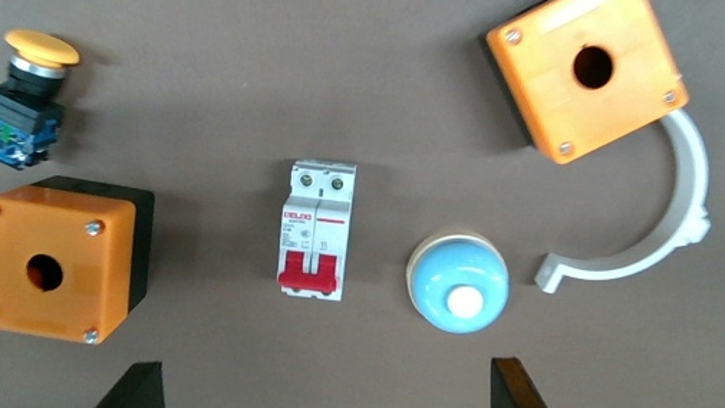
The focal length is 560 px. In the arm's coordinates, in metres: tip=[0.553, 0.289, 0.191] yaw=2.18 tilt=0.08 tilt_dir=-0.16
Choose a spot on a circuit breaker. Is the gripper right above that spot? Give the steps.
Circuit breaker: pixel (317, 209)
Spot straight below the gripper: (360, 207)
Gap right in the image ≈ -0.020 m
Gap up in the image ≈ 0.014 m
Image right, in the arm's axes = (cos(yaw), sin(yaw)) = (cos(2.18), sin(2.18)) = (-0.572, 0.820)
Image up, in the arm's axes = (-sin(yaw), cos(yaw)) = (-0.820, -0.572)
Move = gap right * image right + gap up * image up = -0.020 * (-0.572, 0.820) + 0.014 * (-0.820, -0.572) = (0.000, -0.024) m
Target = tip + move = (0.553, 0.289) + (0.000, -0.024) = (0.553, 0.265) m
Distance to move = sqrt(0.000^2 + (-0.024)^2) = 0.024 m
Lined up (within 0.02 m)? 0.024 >= 0.02, so no
